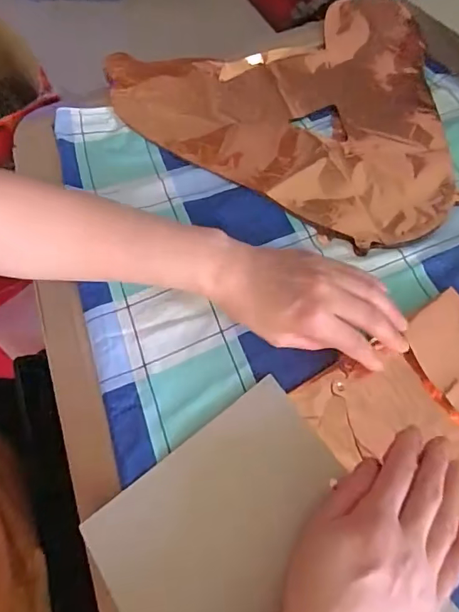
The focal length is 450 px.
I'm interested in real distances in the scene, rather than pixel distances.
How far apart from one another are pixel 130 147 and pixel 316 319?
30.2 cm

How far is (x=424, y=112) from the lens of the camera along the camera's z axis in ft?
1.523

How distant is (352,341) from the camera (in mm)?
328

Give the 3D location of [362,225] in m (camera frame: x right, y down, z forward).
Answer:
(0.125, -0.078, 0.409)

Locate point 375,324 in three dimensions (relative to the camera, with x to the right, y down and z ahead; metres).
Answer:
(0.107, 0.010, 0.331)

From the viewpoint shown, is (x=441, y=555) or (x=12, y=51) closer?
(x=441, y=555)

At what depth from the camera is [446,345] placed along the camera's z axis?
36.2cm

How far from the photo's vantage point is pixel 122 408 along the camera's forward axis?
360 millimetres

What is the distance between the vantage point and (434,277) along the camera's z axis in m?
0.392

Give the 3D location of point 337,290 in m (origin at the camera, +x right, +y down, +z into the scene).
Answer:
(0.077, -0.013, 0.317)

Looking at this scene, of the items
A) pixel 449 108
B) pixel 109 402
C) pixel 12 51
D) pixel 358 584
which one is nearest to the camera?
pixel 358 584

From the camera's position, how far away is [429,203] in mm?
410

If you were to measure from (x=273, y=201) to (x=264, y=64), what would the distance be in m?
0.217

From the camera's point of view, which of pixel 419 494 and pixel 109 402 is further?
pixel 109 402

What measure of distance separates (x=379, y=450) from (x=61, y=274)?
0.879 ft

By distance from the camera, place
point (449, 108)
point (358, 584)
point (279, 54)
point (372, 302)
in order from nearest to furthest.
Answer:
point (358, 584), point (372, 302), point (449, 108), point (279, 54)

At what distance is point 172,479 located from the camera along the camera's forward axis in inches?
13.30

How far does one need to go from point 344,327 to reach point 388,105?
0.311 meters

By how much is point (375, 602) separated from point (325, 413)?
113mm

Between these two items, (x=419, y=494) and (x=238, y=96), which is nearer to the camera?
(x=419, y=494)

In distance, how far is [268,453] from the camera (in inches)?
13.54

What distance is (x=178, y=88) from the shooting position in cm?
49.9

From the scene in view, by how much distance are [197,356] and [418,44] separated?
1.506 feet
